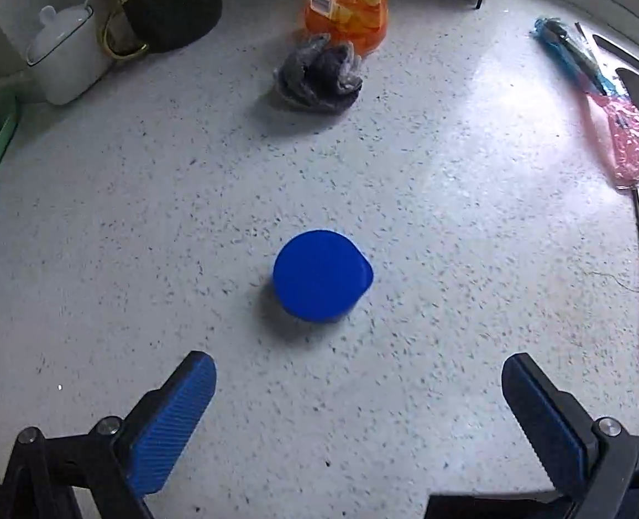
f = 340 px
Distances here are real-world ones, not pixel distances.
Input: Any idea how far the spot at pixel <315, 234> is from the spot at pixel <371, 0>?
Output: 18 cm.
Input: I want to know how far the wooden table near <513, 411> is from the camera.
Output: Wooden table not found.
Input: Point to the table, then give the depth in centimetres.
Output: <462, 237>, 20 cm
